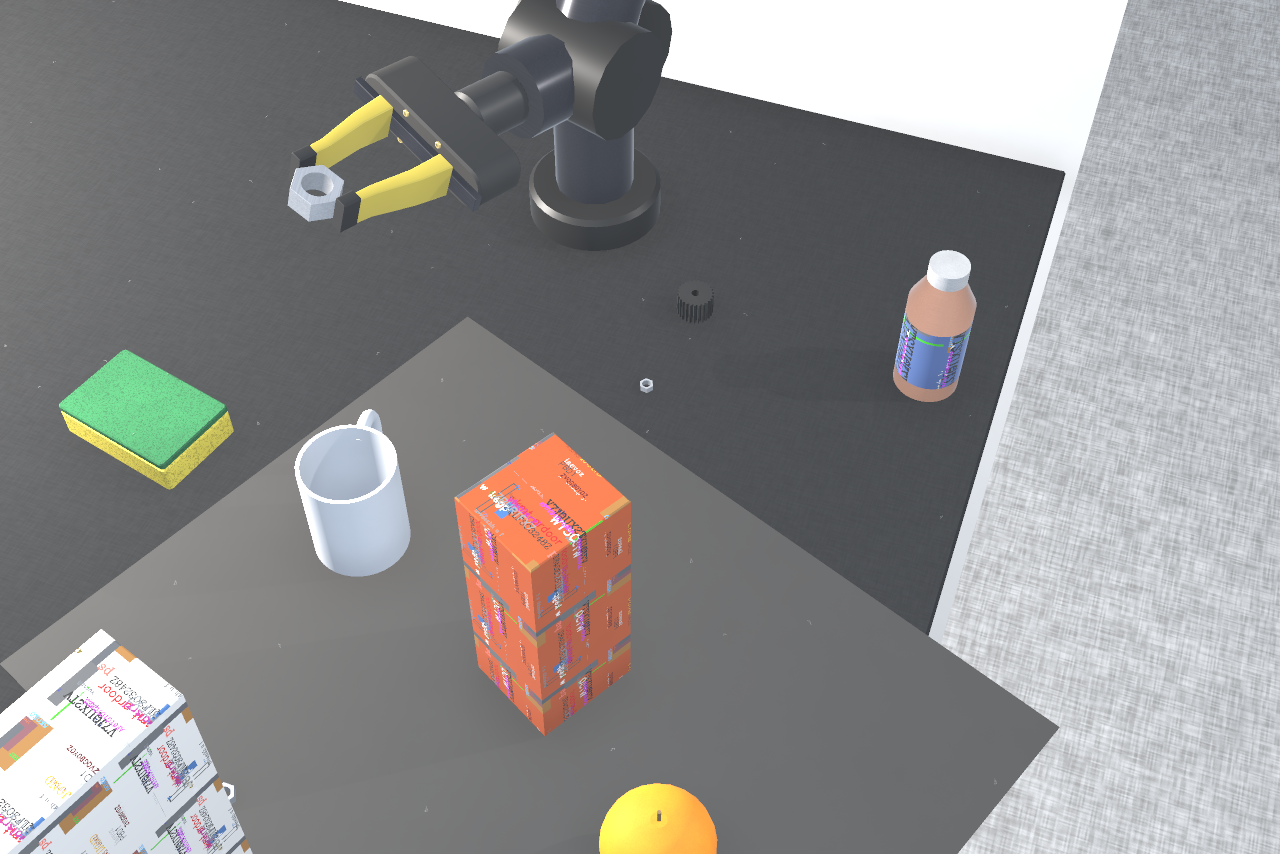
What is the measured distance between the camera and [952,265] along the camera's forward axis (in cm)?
111.4

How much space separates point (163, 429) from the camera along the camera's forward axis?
1.13 m

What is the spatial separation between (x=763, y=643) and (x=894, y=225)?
1.445 ft

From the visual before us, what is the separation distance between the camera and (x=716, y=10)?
4.510ft

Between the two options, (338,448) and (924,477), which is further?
(924,477)

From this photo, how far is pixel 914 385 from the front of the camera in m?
1.18

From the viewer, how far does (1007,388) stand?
1.59 m

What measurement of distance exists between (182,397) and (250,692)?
0.820 ft

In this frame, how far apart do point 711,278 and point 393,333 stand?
265 millimetres

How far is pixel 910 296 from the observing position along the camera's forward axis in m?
1.14

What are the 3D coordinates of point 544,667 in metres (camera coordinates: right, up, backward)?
(-0.059, -0.147, -0.943)

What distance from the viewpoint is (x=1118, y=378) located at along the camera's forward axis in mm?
2376

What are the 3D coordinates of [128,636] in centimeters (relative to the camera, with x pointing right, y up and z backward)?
(-35.0, -14.3, -105.2)

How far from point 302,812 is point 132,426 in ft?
1.10

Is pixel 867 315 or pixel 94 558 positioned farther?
pixel 867 315

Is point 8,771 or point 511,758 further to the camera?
point 511,758

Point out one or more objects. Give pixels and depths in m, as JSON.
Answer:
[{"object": "box", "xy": [548, 580], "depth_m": 0.880}, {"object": "nut", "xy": [315, 181], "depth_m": 1.024}]

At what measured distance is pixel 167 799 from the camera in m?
0.72
